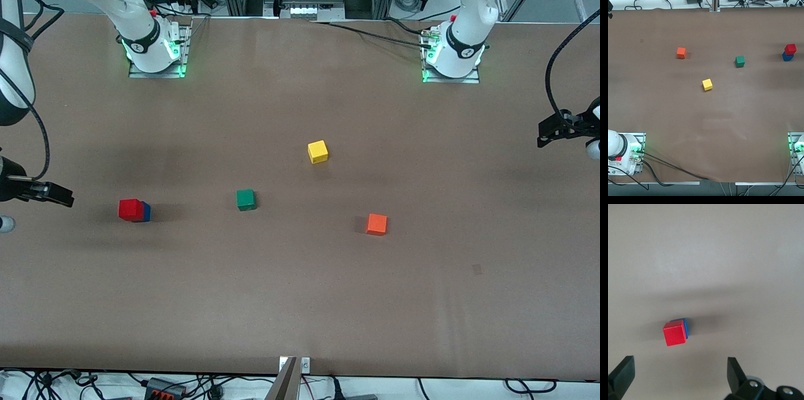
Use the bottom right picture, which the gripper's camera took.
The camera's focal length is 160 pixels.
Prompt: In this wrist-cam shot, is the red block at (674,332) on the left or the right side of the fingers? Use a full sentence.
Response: To reach the red block at (674,332), the hand has to go left.

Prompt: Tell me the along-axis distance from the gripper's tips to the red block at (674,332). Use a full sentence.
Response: Along the gripper's pointing direction, the red block at (674,332) lies ahead of the fingertips by 8.9 inches.

